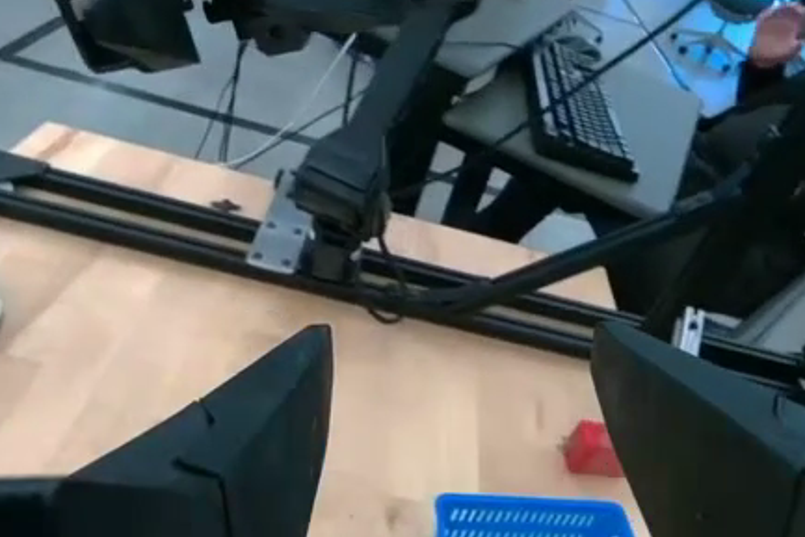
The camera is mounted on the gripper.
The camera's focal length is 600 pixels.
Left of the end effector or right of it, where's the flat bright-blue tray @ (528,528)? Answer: right
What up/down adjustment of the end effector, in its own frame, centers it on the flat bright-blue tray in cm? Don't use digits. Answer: down by thirty-one centimetres
